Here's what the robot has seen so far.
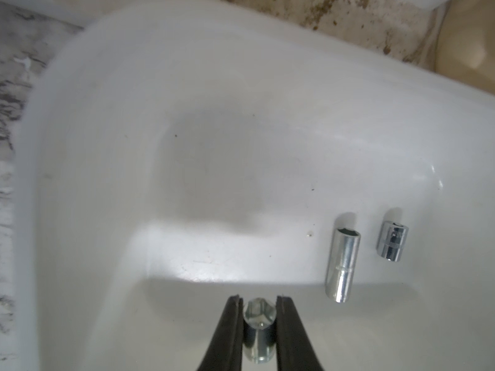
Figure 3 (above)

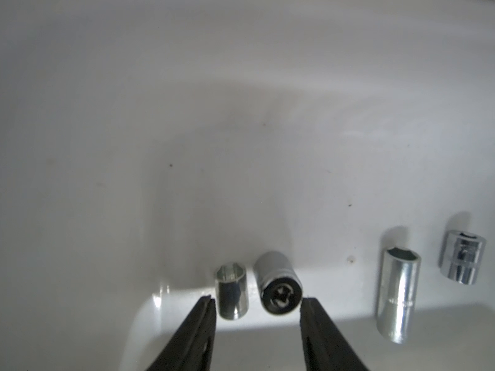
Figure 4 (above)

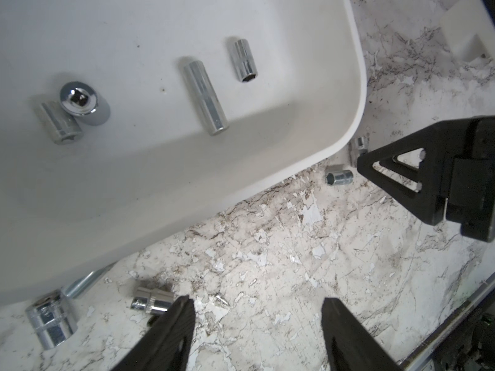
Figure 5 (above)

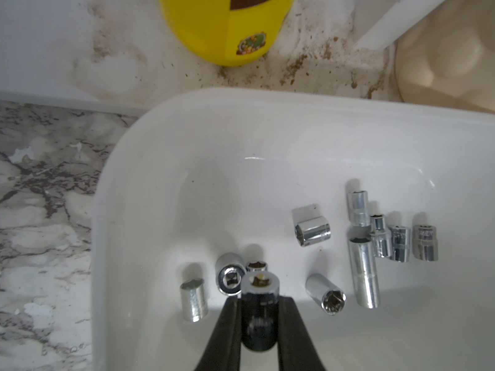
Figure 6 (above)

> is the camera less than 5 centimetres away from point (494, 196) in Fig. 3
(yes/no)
No
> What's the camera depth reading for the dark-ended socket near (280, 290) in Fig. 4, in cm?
That's 9.1 centimetres.
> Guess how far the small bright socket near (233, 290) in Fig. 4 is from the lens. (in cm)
Looks like 9.4 centimetres.
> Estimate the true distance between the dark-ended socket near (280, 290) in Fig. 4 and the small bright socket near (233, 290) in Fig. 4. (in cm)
Around 2.1 centimetres.
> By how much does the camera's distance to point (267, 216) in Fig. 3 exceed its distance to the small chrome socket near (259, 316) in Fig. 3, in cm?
About 5.4 centimetres.
